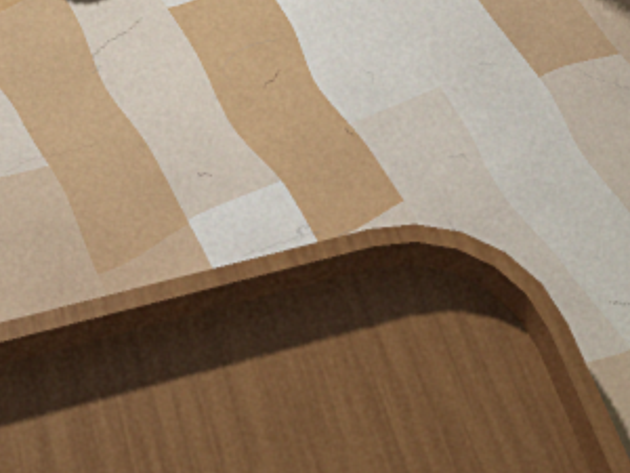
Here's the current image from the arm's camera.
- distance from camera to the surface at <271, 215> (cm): 27
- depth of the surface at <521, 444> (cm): 24
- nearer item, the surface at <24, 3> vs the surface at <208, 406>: surface at <208, 406>
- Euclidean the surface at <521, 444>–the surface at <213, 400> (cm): 7
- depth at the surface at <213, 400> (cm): 24
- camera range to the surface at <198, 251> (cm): 26
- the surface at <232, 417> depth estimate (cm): 24
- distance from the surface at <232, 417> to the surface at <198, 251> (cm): 4
